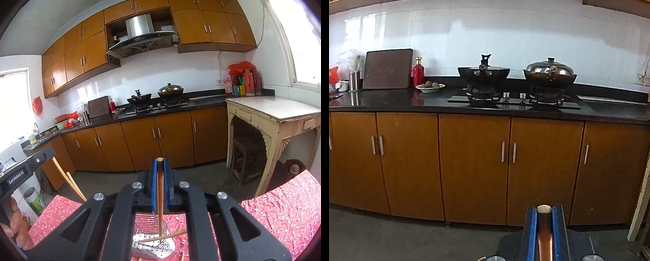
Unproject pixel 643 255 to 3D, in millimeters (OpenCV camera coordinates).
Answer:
(844, 713, 1096)

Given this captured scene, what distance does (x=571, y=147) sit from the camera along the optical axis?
1240 millimetres

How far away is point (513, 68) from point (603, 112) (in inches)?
28.09

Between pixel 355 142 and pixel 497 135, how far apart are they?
2.825 ft

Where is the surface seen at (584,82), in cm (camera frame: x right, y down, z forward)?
(65.9, -35.1, 167.4)

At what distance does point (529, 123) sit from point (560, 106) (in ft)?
0.765

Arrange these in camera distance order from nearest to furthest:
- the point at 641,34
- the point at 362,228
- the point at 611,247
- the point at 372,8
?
the point at 611,247
the point at 362,228
the point at 641,34
the point at 372,8

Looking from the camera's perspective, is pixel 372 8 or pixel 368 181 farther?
pixel 372 8

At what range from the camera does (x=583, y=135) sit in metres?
1.215

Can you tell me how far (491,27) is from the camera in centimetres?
165.0

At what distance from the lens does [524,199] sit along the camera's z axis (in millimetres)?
1356

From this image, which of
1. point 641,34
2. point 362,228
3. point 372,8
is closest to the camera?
point 362,228

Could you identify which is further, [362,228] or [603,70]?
[603,70]

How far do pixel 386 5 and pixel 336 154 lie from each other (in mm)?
1137

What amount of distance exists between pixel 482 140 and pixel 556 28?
3.128 ft

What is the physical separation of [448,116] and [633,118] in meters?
0.956

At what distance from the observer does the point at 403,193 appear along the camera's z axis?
4.665ft

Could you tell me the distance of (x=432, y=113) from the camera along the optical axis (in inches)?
49.74

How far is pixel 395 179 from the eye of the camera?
4.591ft

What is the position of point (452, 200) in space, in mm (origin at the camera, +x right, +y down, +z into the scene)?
(-225, 395, 1404)

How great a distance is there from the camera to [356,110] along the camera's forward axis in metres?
1.308

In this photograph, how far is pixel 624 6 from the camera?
1375 millimetres

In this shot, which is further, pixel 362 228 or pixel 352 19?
pixel 352 19
